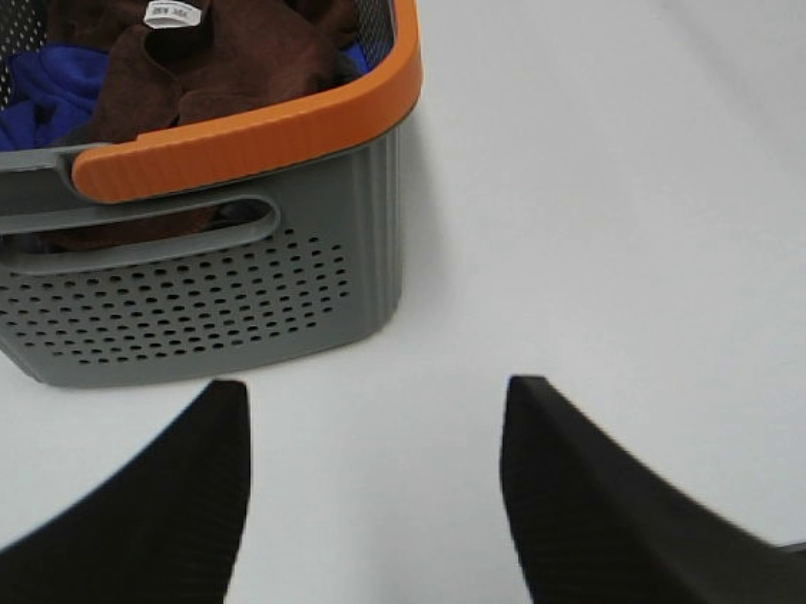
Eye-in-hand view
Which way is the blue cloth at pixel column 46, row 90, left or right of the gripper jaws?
Left, no doubt.
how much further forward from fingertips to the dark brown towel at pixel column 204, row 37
Approx. 38.1 centimeters.
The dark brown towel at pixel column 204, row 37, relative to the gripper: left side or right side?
Left, I think.
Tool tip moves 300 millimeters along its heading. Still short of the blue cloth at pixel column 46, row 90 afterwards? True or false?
True.
